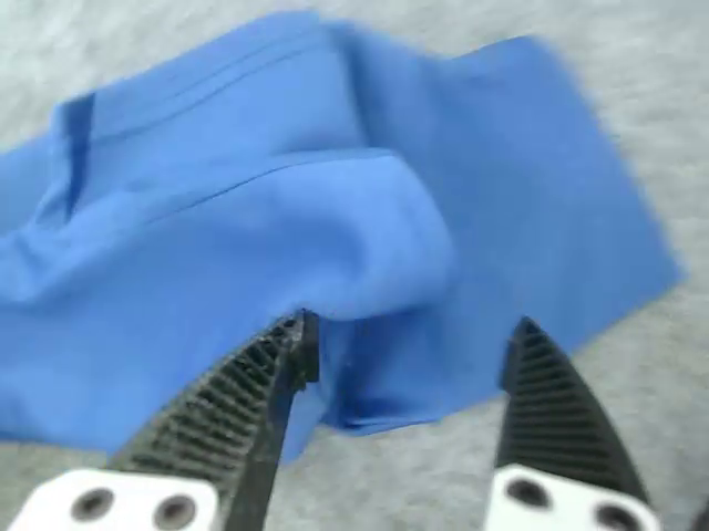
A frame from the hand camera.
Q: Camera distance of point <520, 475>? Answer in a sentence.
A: It's about 77mm away.
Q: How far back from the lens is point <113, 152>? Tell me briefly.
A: 183mm.
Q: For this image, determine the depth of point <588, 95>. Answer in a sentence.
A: It's 195mm away.
